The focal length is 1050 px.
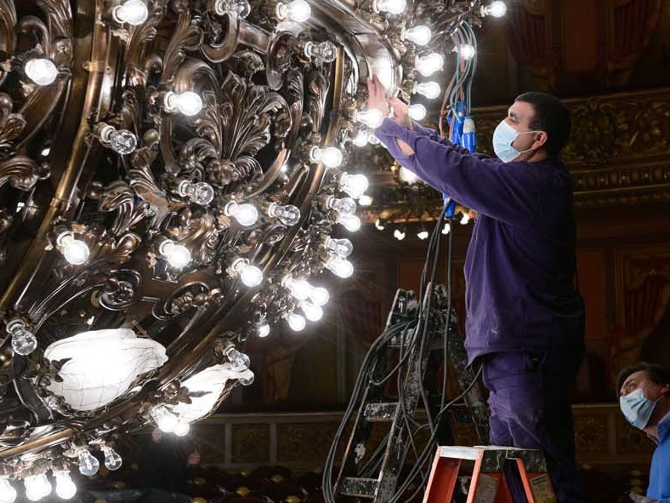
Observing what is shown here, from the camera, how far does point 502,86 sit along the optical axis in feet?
35.6

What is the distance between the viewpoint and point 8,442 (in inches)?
78.3

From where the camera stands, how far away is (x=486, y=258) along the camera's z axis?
263 centimetres

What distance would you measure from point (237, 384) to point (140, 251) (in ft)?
2.80

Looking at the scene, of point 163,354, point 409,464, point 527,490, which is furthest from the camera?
point 409,464

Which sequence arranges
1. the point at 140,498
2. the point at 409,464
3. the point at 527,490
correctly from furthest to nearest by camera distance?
the point at 409,464 > the point at 140,498 > the point at 527,490

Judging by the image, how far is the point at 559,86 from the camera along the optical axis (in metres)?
10.2

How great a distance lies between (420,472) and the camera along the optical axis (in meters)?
2.98

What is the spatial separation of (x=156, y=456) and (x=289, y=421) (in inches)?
130

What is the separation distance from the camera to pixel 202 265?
1.96 m

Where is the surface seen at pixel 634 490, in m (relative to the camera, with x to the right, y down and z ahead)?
(1.71, 1.36, 5.85)

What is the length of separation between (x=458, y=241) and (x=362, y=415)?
24.9 ft

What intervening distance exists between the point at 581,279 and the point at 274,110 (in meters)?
8.38

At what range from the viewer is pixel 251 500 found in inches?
236

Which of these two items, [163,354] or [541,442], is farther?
[541,442]

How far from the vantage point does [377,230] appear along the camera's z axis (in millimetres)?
10608

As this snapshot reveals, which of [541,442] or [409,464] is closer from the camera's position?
[541,442]

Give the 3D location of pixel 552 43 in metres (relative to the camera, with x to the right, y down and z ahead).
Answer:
(2.17, -2.08, 10.37)

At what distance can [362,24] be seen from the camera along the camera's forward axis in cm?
197

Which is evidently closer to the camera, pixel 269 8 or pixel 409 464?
pixel 269 8

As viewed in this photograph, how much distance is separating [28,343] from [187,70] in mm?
506

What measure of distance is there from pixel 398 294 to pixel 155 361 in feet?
4.18

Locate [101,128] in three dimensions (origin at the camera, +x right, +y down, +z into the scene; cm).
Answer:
(-35, -18, 160)
